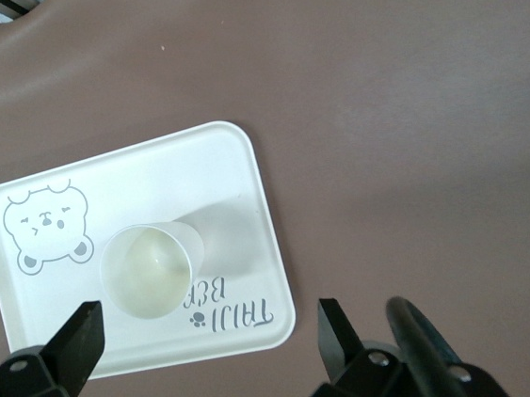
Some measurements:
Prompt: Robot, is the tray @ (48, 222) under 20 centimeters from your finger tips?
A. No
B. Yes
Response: A

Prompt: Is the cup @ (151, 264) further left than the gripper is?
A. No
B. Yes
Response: B

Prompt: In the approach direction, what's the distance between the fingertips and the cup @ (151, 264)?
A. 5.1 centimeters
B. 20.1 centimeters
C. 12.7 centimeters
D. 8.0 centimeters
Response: B

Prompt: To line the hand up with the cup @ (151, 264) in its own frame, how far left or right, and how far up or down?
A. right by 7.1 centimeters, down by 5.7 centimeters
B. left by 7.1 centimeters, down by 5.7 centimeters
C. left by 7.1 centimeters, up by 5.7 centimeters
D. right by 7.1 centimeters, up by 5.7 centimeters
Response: B

